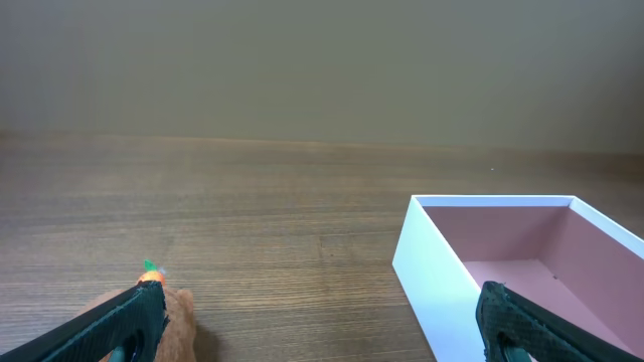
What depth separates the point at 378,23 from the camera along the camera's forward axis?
539 millimetres

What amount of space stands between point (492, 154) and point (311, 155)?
380 mm

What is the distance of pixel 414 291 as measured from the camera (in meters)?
0.307

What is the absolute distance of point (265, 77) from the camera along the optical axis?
1.842 feet

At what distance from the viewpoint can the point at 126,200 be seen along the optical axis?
16.26 inches

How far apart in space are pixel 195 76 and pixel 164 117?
0.095m

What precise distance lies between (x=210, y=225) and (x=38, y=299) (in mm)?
164

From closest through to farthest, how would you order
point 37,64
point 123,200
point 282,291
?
1. point 282,291
2. point 123,200
3. point 37,64

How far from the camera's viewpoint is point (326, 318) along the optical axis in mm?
292

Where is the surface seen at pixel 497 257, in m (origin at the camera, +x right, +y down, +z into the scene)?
(0.204, 0.089, 0.378)

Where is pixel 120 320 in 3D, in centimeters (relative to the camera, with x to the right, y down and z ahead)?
(-4.7, 3.2, 7.5)

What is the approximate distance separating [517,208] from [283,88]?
0.409m

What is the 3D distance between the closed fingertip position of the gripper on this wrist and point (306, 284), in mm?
240

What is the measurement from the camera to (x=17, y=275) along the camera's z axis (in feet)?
0.979

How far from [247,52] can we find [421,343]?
483 mm

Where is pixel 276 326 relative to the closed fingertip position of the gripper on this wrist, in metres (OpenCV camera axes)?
(-0.039, 0.091, 0.185)

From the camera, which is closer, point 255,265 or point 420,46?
point 255,265

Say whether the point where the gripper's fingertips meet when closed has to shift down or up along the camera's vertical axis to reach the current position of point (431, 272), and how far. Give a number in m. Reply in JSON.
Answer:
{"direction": "down", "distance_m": 0.043}

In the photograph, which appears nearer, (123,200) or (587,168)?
(123,200)

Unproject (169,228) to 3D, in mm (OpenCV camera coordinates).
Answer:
(-177, 54, 375)

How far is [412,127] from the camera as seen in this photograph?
651 millimetres

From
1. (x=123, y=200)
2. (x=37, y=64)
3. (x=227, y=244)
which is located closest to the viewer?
(x=227, y=244)

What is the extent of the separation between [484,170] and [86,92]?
27.69 inches

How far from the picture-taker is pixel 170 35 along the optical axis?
50.8 centimetres

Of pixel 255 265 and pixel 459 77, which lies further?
pixel 459 77

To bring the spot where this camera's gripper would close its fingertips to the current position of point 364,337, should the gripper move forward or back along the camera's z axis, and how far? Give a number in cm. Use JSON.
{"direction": "forward", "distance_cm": 18.4}

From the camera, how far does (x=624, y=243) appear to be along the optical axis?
29.9 centimetres
